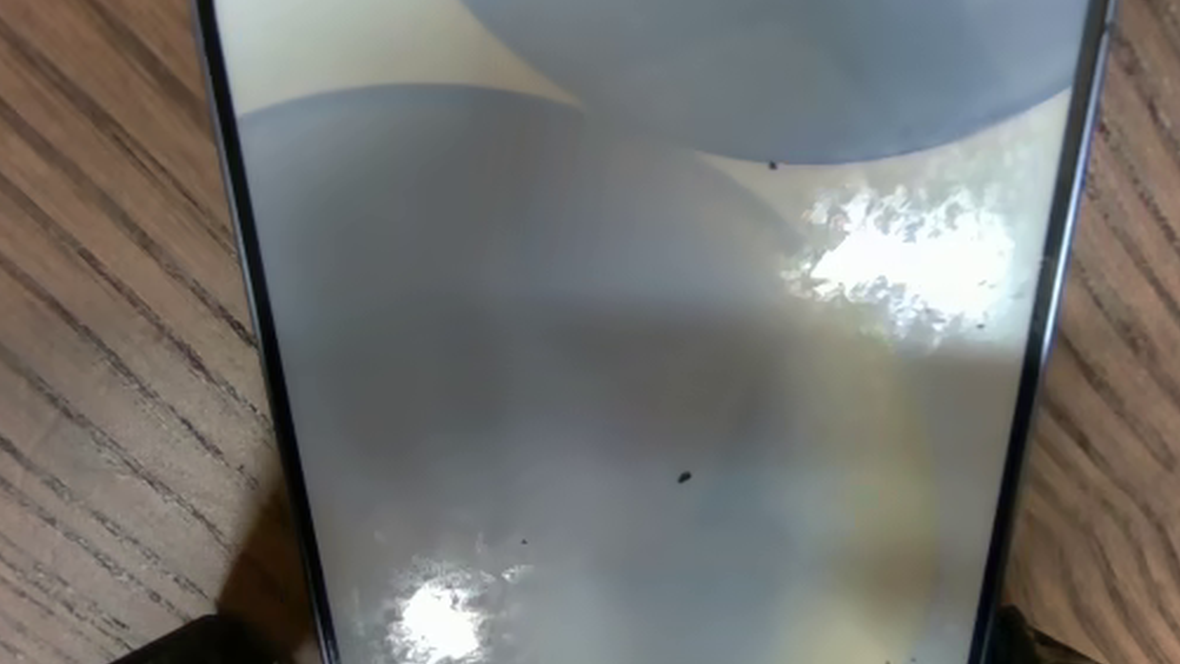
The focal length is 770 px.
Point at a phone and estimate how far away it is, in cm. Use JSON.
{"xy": [653, 198], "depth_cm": 7.2}
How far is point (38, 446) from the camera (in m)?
0.087
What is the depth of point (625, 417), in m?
0.081
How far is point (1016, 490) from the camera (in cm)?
8.8
